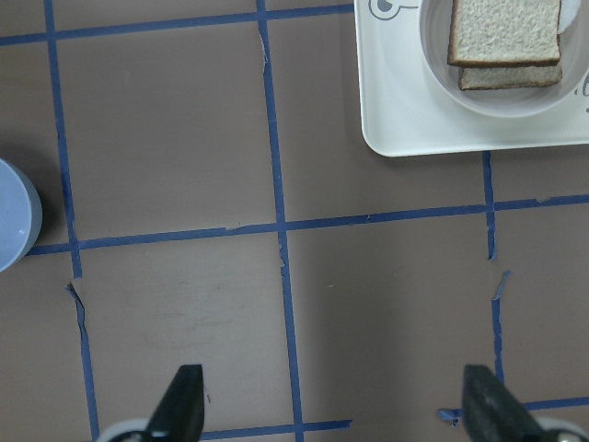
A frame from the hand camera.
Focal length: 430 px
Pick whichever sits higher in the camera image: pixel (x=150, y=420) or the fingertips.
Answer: the fingertips
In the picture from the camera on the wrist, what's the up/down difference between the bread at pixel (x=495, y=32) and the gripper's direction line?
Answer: up by 22.2 cm
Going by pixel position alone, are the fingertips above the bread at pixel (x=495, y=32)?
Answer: no
